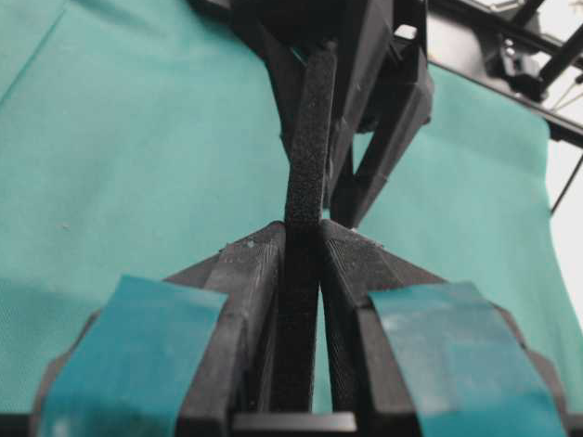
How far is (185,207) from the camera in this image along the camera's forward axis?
1.321 ft

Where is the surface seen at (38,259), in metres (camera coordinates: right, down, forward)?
(-0.146, 0.024, 0.339)

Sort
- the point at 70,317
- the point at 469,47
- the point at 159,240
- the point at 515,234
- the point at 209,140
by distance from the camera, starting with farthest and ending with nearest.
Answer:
the point at 469,47, the point at 515,234, the point at 209,140, the point at 159,240, the point at 70,317

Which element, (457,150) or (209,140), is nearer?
(209,140)

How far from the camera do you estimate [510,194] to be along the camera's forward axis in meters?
0.56

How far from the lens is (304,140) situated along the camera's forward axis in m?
0.17

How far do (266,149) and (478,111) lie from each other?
0.26 metres

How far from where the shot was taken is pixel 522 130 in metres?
0.62

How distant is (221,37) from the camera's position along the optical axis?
52.7 cm

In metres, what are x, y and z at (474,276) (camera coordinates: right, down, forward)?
(0.146, 0.046, 0.474)

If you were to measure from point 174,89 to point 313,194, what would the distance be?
0.33 meters

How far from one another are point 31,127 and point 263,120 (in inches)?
7.05

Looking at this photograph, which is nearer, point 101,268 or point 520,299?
point 101,268

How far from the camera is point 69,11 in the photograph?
1.542ft

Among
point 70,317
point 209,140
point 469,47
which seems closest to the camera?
point 70,317

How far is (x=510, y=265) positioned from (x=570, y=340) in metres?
0.07

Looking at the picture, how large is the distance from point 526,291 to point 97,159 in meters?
0.35

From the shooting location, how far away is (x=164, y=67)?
478 mm

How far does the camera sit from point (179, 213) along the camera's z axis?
1.304 feet

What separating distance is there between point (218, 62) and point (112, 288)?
9.46 inches

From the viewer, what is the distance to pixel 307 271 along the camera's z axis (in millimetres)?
161

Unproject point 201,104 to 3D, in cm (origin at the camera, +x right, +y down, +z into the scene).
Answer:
(-7.1, -9.1, 46.9)

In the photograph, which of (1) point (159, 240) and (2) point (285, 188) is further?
(2) point (285, 188)
